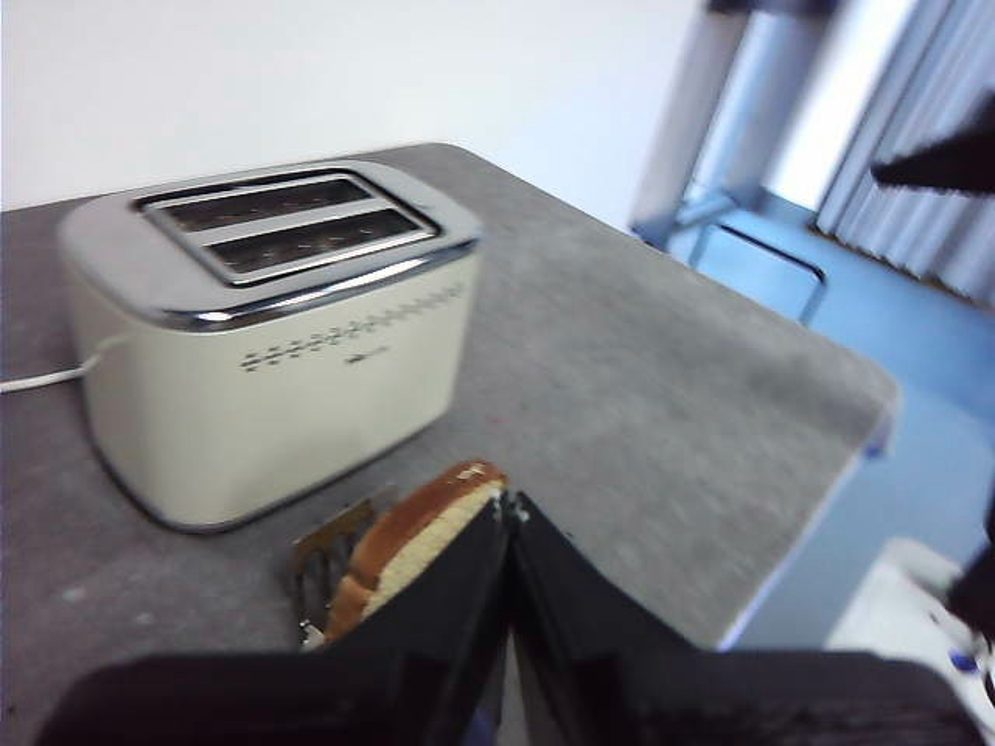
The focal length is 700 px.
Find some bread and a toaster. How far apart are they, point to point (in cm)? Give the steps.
Bread: at (420, 527), depth ≈ 33.6 cm
Toaster: at (271, 317), depth ≈ 38.0 cm
Offset across the image ≈ 13.4 cm
Depth offset = 38.0 - 33.6 = 4.4 cm
Distance = √(offset across the image² + depth offset²) = √(13.4² + 4.4²) = 14.1 cm
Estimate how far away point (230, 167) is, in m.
0.915
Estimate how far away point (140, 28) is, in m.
0.739
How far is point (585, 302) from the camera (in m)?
0.831
